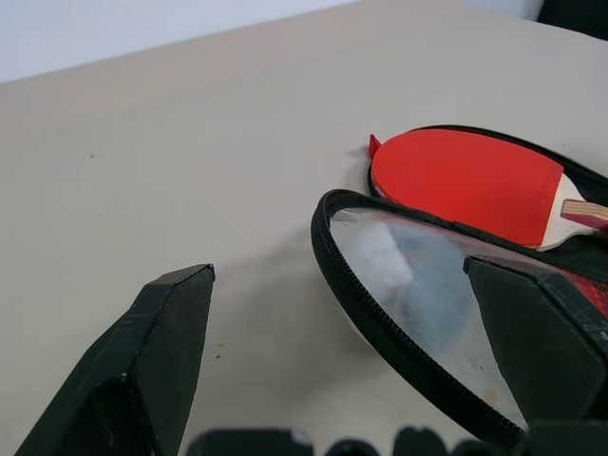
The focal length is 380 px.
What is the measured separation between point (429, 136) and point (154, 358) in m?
0.31

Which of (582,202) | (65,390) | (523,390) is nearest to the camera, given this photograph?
(65,390)

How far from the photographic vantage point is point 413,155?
0.31 metres

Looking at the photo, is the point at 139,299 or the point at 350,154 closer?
the point at 139,299

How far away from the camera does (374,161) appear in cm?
30.3

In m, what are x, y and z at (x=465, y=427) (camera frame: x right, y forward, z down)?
(0.040, 0.090, 0.048)

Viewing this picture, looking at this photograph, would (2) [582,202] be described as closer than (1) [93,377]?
No

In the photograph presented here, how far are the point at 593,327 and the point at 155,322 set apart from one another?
0.08 m

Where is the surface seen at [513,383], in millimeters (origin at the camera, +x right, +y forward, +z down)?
(47, 81, 34)

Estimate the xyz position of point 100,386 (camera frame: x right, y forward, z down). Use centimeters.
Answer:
(-3.1, 5.7, 2.4)

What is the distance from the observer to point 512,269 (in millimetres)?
83

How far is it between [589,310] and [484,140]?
0.30 meters

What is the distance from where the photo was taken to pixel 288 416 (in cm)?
16.4

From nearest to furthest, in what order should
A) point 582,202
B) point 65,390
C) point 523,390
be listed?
point 65,390
point 523,390
point 582,202

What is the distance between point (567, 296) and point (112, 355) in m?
0.08

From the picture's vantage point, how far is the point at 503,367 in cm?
8.6

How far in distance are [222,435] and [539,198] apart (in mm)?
304

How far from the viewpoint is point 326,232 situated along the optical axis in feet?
0.42

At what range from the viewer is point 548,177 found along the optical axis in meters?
0.30

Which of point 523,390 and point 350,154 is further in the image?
point 350,154

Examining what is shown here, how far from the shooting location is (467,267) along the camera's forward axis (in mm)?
108

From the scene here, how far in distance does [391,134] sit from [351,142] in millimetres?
43

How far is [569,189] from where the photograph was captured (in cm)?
28.6
